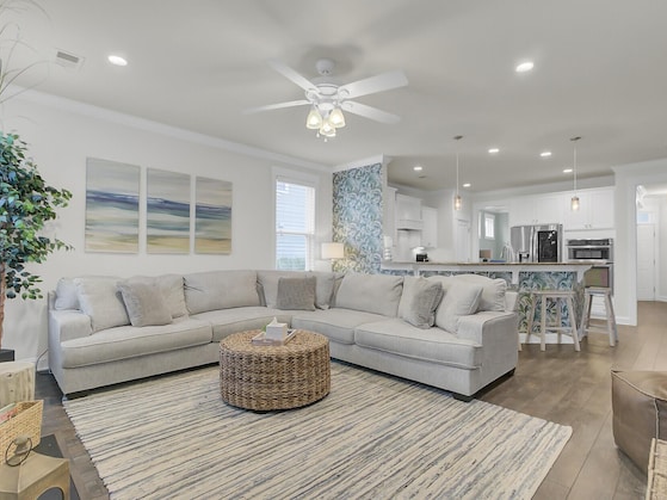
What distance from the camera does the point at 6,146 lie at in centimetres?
290

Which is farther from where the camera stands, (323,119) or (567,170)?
(567,170)

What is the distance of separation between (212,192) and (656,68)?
4.70 m

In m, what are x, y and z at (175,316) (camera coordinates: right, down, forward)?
(-1.64, 0.70, 3.75)

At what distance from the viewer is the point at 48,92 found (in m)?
3.51

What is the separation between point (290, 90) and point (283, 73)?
3.12 ft

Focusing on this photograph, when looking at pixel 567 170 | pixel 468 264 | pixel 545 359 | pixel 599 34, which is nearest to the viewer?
pixel 599 34

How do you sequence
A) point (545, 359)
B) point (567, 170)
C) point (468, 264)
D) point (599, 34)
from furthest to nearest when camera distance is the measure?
point (567, 170)
point (468, 264)
point (545, 359)
point (599, 34)

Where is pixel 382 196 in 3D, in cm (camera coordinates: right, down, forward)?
(76, -83, 550)

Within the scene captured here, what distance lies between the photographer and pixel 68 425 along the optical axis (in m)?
2.41

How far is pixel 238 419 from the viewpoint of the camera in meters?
2.48

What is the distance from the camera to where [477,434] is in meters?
2.24

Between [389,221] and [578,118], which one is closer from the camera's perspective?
[578,118]

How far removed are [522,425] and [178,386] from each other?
270 cm

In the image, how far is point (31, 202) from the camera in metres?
3.09

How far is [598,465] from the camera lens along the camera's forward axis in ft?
6.26

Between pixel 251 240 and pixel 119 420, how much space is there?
3032mm

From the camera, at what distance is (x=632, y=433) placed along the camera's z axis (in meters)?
1.89

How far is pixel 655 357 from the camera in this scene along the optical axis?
3847mm

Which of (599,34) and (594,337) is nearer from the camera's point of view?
(599,34)

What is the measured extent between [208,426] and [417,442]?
136 cm

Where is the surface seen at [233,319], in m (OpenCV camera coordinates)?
(-1.05, 0.73, 3.77)

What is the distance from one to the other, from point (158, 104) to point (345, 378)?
3.34 metres
